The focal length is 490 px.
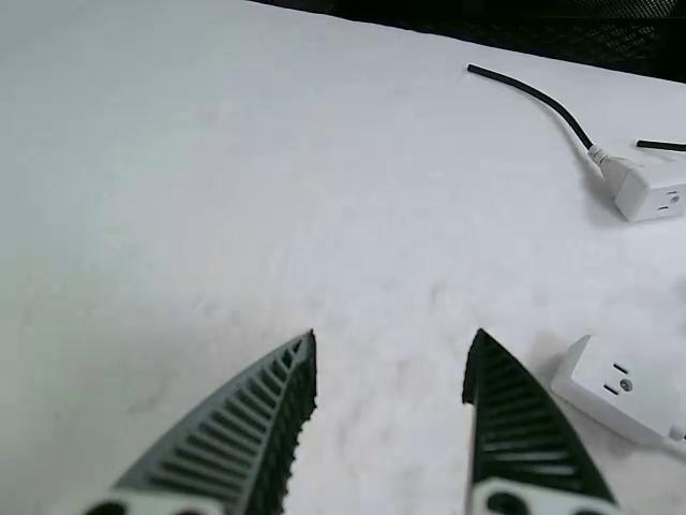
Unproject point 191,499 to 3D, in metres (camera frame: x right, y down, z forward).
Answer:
(-0.022, 0.039, 0.078)

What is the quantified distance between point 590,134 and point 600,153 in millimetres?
27

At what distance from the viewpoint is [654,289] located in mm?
247

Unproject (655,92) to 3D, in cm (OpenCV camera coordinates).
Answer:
(21.4, -10.6, 32.4)

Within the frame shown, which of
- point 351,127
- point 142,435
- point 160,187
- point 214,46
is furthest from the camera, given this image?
point 214,46

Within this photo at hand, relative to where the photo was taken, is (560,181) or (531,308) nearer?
(531,308)

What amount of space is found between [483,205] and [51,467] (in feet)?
0.782

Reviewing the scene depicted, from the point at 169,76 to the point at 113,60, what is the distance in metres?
0.044

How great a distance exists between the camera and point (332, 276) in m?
0.244

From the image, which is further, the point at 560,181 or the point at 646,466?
the point at 560,181

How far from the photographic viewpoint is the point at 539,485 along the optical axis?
7.9 cm

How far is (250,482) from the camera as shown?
8.2 centimetres

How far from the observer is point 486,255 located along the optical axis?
0.254 m

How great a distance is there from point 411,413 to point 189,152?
0.616ft

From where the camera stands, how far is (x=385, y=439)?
0.667 ft

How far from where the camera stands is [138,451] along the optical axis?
0.647 feet

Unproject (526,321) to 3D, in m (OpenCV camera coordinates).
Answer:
(0.093, 0.033, 0.236)

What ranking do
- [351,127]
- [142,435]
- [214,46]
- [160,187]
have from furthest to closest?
[214,46], [351,127], [160,187], [142,435]

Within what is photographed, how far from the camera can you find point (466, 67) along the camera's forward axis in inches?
13.06

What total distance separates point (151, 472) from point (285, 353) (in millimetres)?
42

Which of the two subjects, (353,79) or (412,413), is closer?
(412,413)

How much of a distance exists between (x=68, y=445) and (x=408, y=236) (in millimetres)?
182

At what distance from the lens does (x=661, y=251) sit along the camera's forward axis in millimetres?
259
